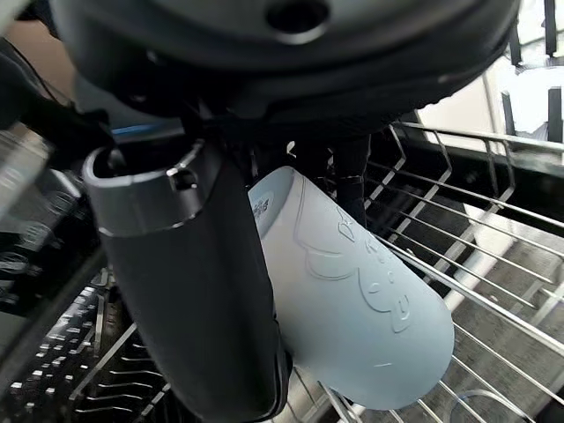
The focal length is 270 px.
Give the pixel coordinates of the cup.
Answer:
[352, 303]

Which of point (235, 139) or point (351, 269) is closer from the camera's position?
point (235, 139)

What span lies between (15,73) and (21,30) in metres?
0.018

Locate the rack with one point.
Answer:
(494, 300)

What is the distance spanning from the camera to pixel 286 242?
0.298 ft

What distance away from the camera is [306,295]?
94 mm

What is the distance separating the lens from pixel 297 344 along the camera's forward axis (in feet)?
0.326

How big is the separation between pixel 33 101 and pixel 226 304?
0.456 feet

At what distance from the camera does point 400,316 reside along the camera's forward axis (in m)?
0.106

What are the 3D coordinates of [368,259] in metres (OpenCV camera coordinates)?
(0.033, 0.015, 0.101)

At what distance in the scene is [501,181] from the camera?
211 mm

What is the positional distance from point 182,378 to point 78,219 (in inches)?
5.18

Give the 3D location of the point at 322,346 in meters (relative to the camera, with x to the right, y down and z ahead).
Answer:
(0.015, 0.048, 0.100)

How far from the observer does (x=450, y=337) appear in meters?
0.117

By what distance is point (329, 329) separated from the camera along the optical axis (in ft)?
0.323

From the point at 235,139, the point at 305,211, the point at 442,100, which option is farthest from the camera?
the point at 442,100

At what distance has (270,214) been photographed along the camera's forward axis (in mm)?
93

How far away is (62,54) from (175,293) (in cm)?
13.6
